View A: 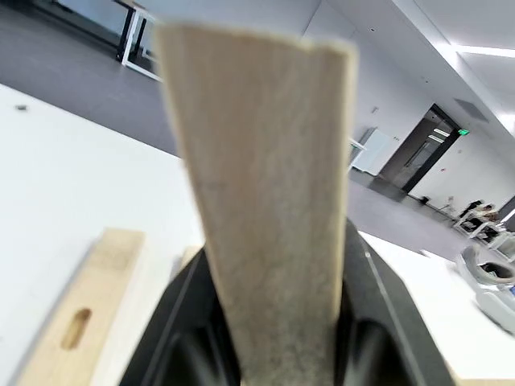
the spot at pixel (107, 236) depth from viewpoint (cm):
25.5
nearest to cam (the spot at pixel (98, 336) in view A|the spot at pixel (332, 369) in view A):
spot at pixel (332, 369) in view A
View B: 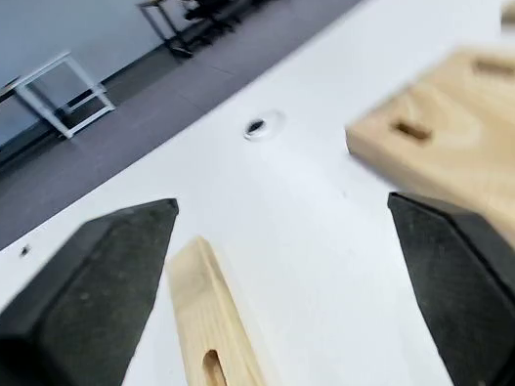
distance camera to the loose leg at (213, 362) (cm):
18.4
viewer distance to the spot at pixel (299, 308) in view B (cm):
19.9
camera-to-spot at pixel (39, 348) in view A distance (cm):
15.9
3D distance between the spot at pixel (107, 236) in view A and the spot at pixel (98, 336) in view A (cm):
10.6
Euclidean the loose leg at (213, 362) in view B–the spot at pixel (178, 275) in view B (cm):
7.8
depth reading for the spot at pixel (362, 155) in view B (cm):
27.0
